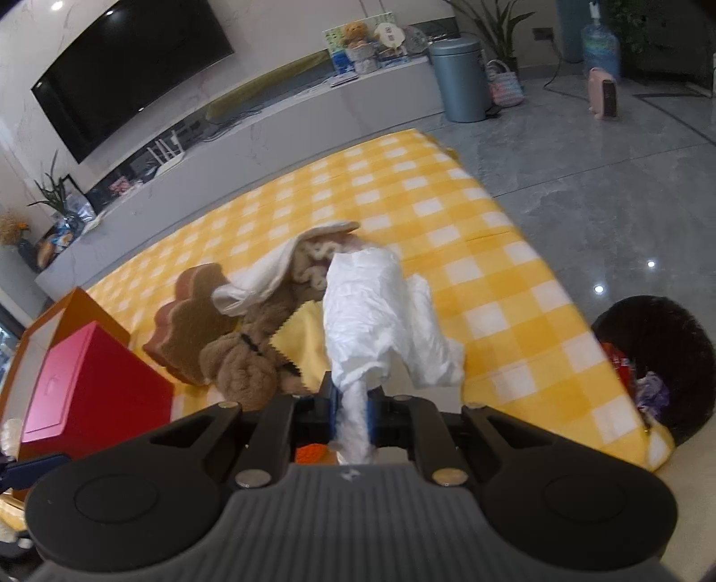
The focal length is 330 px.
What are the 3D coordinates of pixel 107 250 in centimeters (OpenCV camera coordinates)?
(-159.4, -34.3, 174.2)

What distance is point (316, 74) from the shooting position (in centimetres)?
149.6

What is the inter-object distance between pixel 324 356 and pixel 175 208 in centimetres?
181.6

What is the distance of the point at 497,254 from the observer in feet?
0.916

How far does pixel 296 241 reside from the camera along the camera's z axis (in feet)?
0.826

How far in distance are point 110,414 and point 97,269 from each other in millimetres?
2259

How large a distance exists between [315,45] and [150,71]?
88.2cm

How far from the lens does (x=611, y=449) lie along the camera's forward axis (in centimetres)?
15.1

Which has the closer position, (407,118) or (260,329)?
(260,329)

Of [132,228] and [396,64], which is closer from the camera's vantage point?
[396,64]

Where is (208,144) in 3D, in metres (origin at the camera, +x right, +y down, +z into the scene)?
(-0.733, -0.806, 1.470)

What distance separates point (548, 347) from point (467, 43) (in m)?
1.461

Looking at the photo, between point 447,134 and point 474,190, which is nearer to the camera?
point 474,190

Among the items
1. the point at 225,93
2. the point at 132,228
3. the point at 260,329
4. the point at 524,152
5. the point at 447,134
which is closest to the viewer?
the point at 260,329

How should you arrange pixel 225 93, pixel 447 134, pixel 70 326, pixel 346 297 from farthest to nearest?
pixel 225 93, pixel 447 134, pixel 70 326, pixel 346 297

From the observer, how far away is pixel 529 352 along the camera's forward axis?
0.705ft

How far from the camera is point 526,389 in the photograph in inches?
7.87

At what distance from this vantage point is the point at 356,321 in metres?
0.141

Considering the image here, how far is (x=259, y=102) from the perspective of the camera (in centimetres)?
156.2

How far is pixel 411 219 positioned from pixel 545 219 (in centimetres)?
68.3

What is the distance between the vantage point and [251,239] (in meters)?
0.436

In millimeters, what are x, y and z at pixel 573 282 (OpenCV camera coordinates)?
(520, -47, 664)

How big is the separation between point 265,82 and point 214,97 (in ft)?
0.967
